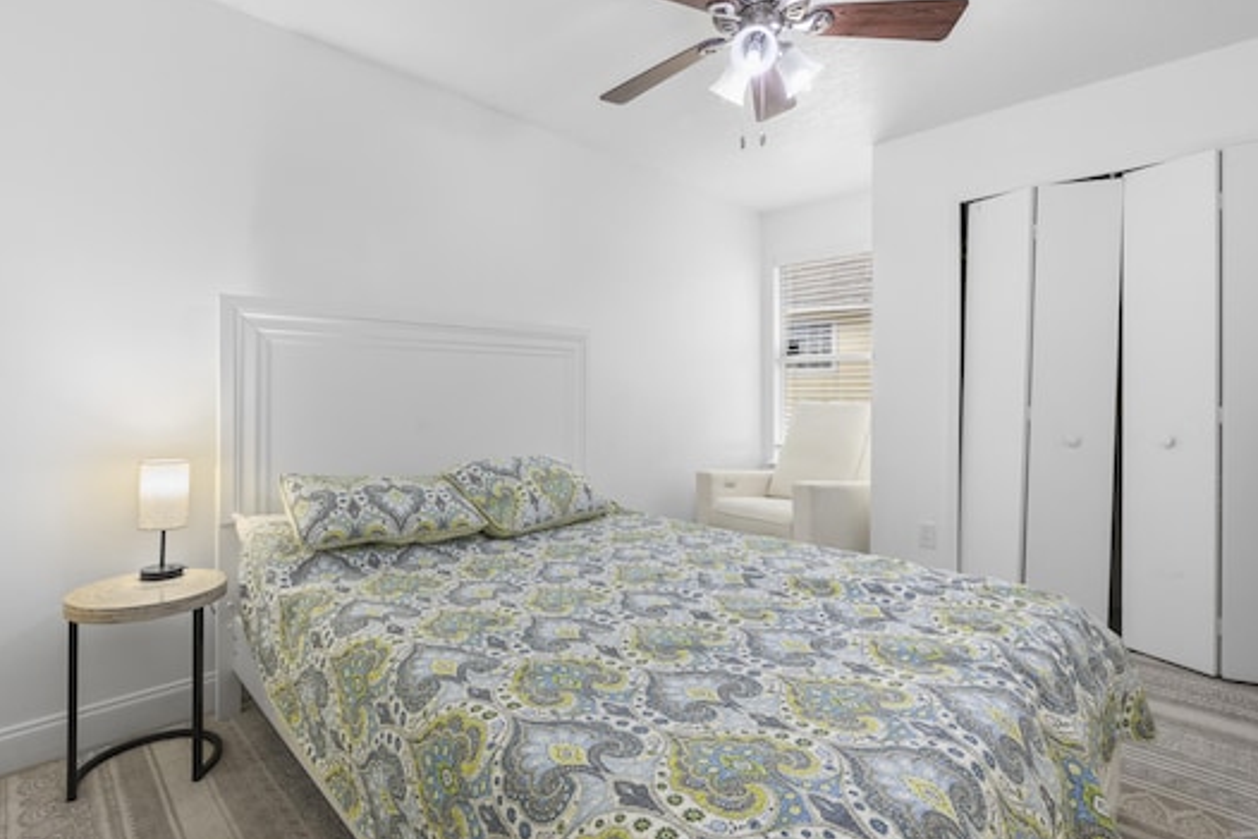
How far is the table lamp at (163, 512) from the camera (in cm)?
203.3
